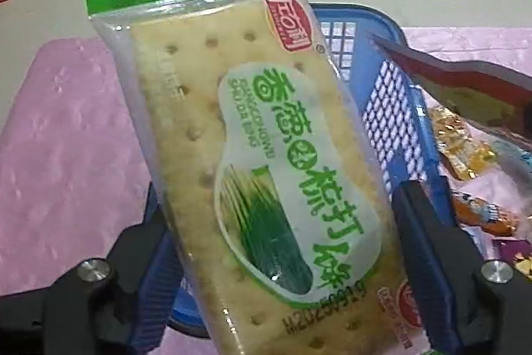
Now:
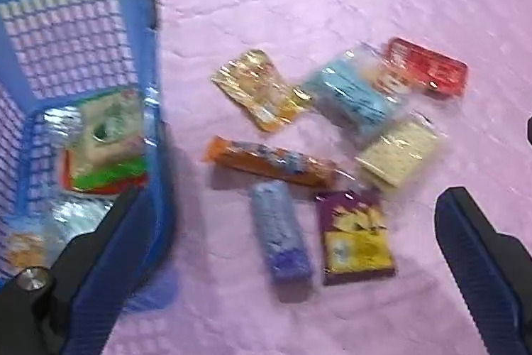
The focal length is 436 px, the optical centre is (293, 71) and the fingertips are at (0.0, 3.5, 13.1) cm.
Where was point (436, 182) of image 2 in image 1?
out of view
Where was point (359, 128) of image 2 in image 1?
out of view
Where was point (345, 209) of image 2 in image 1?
[522, 256]
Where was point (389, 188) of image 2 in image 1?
out of view
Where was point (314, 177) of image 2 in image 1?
[503, 226]
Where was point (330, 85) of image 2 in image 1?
[516, 147]
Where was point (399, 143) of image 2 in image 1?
out of view
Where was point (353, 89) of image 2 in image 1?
out of view
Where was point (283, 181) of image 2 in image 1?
[479, 227]
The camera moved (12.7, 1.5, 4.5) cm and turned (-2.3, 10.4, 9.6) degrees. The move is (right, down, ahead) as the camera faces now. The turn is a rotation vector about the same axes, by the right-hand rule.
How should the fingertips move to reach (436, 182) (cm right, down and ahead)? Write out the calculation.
Same point in image 1: out of view, so can't triangulate
Depth by eye ≈ 35.1 cm
Right of the camera ≈ 12.3 cm
Down from the camera ≈ 9.5 cm
Offset = (right, down, depth) - fingertips = (12.3, 9.5, 35.1) - (0.0, 3.5, 13.1) = (12.3, 6.0, 22.0) cm
Between the fingers? no
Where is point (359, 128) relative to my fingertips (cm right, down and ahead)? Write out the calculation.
Same point in image 1: out of view, so can't triangulate
Depth by eye ≈ 36.5 cm
Right of the camera = (x - centre x) · depth / focal length = (359 - 293) · 36.5 / 436 = 5.5 cm
Down from the camera = (y - centre y) · depth / focal length = (128 - 71) · 36.5 / 436 = 4.8 cm
Offset = (right, down, depth) - fingertips = (5.5, 4.8, 36.5) - (0.0, 3.5, 13.1) = (5.5, 1.3, 23.4) cm
Between the fingers? no
